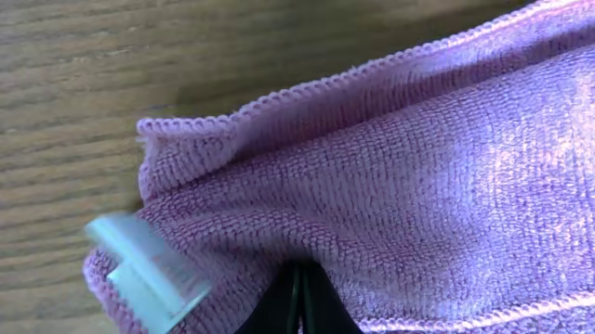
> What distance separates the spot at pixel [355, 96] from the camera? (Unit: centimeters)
About 8.9 cm.
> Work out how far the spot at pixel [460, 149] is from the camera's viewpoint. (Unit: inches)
About 3.5 in.
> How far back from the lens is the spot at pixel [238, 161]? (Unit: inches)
About 3.5 in.
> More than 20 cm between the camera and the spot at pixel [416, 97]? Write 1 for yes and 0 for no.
0
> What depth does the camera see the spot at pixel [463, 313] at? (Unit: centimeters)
About 9.3 cm.
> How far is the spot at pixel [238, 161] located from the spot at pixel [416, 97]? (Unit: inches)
About 2.2 in.
